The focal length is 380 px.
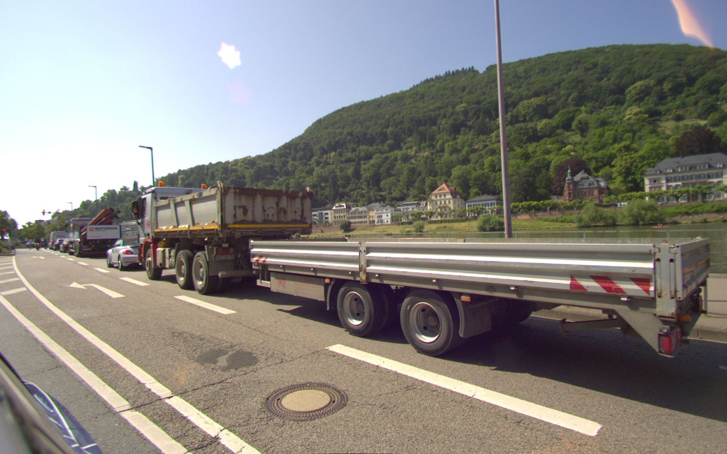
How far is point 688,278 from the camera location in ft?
8.89

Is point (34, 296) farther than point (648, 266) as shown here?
Yes

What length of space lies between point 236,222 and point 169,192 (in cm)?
583

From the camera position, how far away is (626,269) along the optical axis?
299 centimetres

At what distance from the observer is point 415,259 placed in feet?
15.8

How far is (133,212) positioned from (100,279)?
286 centimetres

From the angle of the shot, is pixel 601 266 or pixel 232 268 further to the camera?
pixel 232 268

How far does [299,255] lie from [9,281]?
568 inches

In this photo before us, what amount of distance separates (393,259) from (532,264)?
212cm

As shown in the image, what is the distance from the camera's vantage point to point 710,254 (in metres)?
3.93

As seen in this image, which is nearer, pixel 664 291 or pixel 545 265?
pixel 664 291

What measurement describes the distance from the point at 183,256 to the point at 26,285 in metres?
6.48

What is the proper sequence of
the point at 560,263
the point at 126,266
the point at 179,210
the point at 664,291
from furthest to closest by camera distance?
1. the point at 126,266
2. the point at 179,210
3. the point at 560,263
4. the point at 664,291

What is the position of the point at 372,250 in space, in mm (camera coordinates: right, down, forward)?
(329, 543, 8543)

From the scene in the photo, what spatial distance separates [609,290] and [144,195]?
1399cm

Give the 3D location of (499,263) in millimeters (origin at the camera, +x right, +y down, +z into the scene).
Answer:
(1397, 367, 3725)

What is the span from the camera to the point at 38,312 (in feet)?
25.5

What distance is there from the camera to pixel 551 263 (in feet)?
11.2

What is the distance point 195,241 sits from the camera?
9913 millimetres

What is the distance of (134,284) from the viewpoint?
12.3 metres

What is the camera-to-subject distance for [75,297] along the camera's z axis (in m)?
9.63

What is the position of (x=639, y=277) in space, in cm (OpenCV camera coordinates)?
(223, 40, 299)

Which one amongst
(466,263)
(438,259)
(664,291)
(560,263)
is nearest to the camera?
(664,291)
